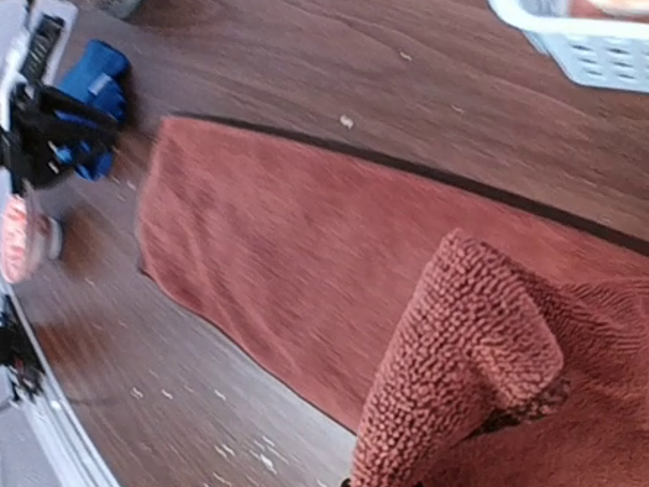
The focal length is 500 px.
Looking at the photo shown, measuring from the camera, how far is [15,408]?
0.670 m

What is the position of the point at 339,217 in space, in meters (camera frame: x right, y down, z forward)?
(0.009, -0.015, 0.292)

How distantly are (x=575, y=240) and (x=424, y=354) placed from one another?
15.5cm

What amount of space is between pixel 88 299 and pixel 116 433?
0.476ft

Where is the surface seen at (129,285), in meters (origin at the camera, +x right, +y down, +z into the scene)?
(-0.183, 0.040, 0.439)

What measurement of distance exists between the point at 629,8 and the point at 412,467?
166 millimetres

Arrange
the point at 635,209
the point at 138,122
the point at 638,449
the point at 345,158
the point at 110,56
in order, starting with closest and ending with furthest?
the point at 638,449 → the point at 635,209 → the point at 345,158 → the point at 138,122 → the point at 110,56

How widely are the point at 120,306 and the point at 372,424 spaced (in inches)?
16.30

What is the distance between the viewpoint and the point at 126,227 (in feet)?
1.474

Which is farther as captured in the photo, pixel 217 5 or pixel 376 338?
pixel 217 5

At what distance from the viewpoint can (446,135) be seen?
0.254 m

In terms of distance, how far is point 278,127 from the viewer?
332 millimetres

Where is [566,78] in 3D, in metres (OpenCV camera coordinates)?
(0.118, -0.082, 0.214)

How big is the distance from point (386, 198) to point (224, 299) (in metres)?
0.145

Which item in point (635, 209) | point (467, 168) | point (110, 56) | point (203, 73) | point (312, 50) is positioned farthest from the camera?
point (110, 56)

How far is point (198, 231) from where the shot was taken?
1.216 ft

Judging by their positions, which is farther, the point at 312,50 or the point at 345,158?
the point at 312,50

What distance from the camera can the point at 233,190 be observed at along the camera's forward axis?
1.151 ft

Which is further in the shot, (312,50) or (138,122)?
(138,122)

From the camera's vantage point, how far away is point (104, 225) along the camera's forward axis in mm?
480

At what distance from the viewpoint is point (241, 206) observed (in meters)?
0.343

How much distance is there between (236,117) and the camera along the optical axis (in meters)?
0.362
